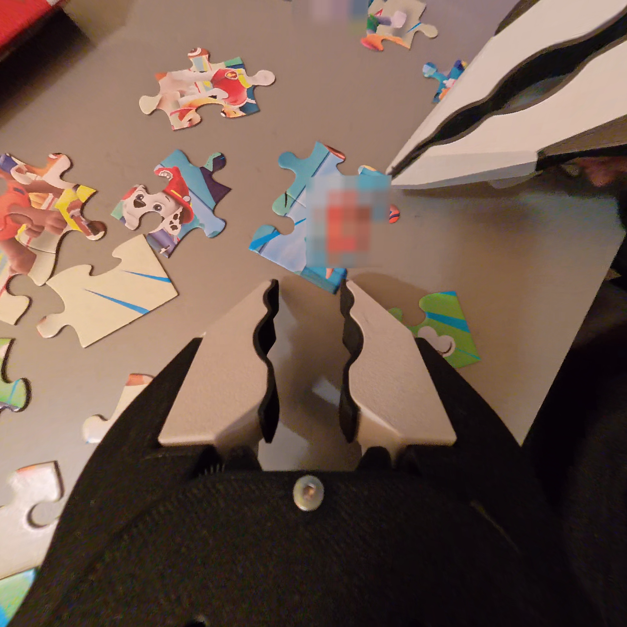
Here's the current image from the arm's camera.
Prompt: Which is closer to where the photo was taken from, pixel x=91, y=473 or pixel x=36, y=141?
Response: pixel x=91, y=473

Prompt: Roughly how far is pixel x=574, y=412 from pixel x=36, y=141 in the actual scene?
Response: 381 millimetres

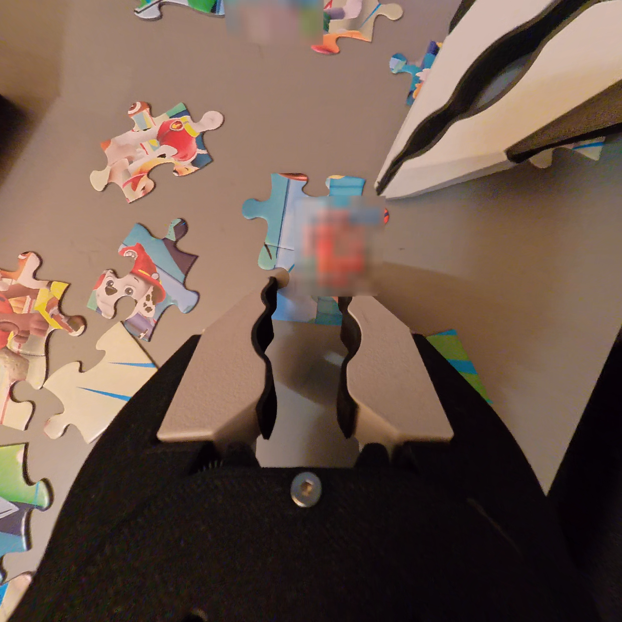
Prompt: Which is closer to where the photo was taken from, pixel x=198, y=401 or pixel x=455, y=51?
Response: pixel x=198, y=401

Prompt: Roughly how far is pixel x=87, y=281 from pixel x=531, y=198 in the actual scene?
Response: 269 millimetres

